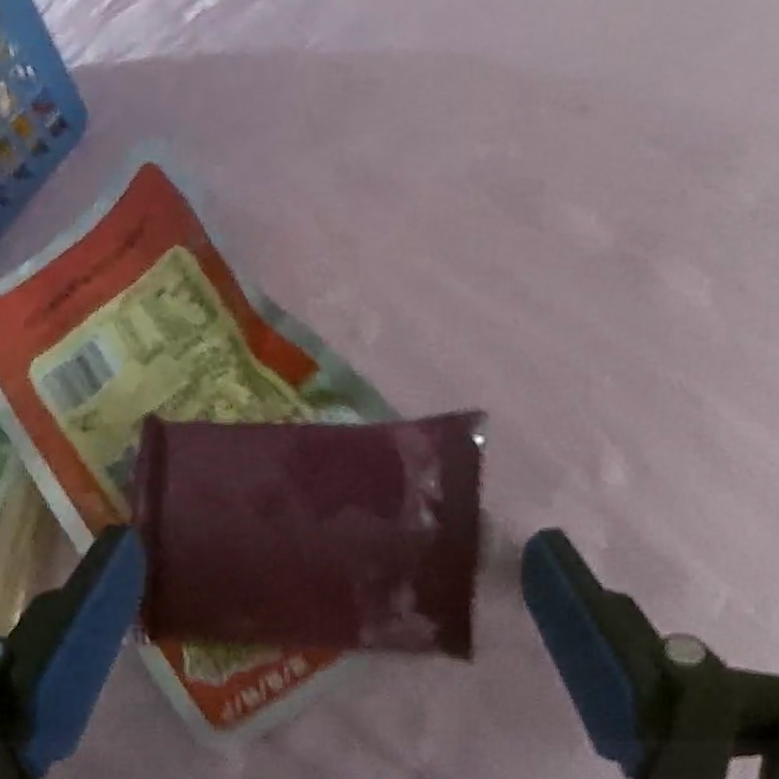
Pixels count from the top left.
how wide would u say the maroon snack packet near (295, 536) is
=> 4.7 centimetres.
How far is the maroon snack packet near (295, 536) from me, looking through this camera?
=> 11.4 centimetres.
